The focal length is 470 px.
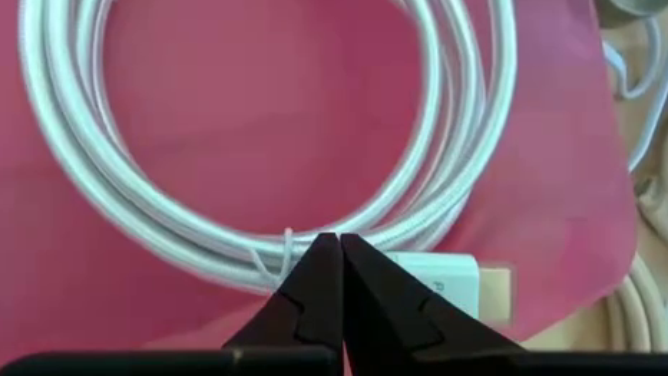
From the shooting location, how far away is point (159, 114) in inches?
5.70

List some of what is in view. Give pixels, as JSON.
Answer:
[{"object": "white cable", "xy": [260, 76]}]

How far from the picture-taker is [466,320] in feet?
0.225

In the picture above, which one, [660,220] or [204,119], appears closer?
[204,119]

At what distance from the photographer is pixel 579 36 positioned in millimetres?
210

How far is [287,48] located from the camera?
0.542ft

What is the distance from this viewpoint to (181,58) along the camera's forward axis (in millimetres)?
148

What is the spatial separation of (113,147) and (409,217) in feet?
0.271

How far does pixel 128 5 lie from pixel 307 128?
2.87 inches

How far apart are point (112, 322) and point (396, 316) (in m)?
0.108

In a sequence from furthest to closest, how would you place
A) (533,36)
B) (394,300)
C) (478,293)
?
(533,36), (478,293), (394,300)

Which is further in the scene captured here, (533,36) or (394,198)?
(533,36)

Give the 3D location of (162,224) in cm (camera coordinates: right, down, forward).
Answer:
(-4.5, 1.0, 11.8)

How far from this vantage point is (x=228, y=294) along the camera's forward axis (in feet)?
0.512

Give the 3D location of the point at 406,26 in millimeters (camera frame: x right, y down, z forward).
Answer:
(29, -65, 187)

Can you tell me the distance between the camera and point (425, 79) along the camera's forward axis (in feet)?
0.483

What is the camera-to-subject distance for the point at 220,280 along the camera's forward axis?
0.397 ft
